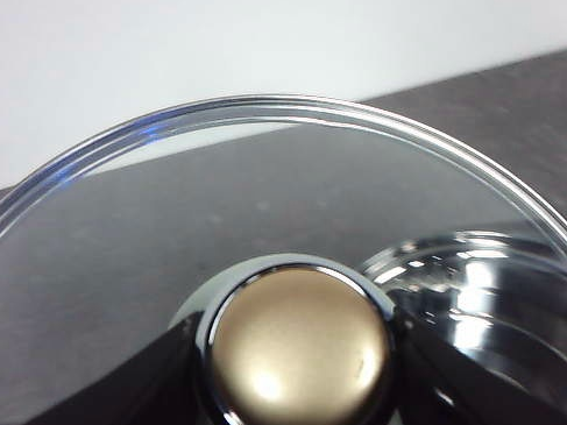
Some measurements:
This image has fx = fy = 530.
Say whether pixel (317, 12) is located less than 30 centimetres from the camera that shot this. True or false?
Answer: False
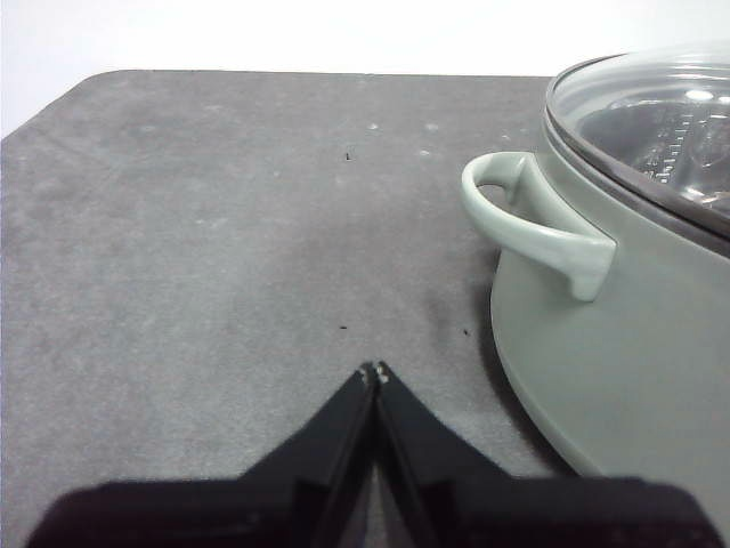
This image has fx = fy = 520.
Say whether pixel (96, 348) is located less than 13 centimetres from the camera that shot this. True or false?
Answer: False
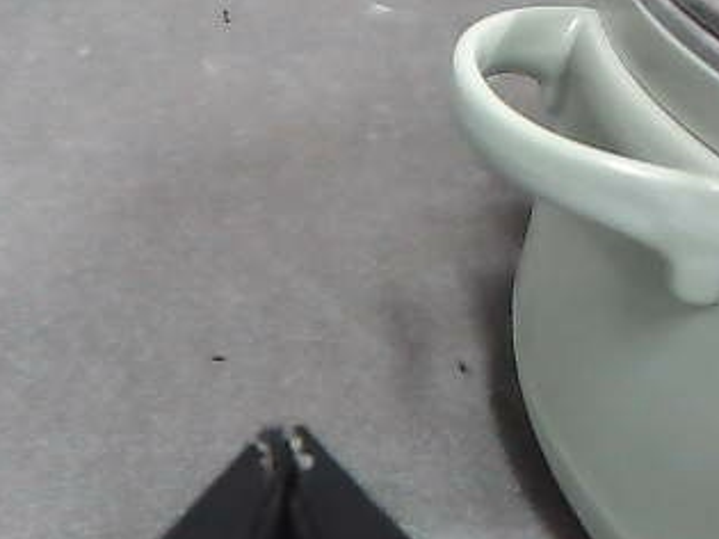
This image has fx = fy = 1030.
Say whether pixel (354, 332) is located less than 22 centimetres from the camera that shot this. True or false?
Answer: False
